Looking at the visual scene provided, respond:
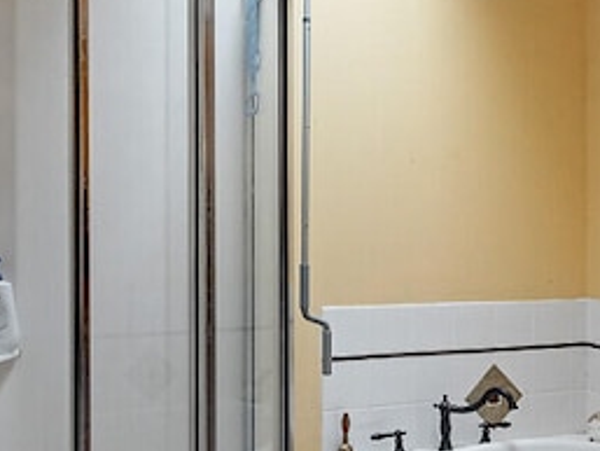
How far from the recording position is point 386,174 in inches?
85.5

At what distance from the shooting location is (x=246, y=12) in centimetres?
170

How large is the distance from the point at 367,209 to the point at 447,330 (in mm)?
437

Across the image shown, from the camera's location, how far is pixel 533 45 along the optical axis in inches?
91.3

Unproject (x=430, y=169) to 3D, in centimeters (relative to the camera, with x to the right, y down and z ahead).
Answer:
(39, -17, 221)

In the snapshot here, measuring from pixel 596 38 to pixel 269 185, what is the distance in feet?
4.07

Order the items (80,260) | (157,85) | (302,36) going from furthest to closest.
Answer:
1. (302,36)
2. (157,85)
3. (80,260)

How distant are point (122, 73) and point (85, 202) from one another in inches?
11.0

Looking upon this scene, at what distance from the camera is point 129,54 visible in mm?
1428

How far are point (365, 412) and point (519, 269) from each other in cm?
66

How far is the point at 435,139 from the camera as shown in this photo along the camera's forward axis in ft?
7.27

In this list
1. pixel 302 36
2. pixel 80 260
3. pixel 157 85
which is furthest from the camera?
pixel 302 36

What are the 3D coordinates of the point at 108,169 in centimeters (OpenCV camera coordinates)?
(-34, -10, 135)

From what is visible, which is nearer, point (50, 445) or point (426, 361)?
point (50, 445)

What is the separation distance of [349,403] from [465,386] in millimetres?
370

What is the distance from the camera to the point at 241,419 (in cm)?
169

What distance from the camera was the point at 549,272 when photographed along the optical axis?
2.33m

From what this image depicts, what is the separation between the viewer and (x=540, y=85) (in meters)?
2.32

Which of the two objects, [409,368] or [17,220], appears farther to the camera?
[409,368]

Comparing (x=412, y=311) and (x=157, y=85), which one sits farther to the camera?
(x=412, y=311)

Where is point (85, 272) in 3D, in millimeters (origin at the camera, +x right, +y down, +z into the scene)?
(-353, 77, 1268)

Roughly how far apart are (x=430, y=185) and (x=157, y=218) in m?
0.99

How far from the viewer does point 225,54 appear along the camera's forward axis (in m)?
1.64
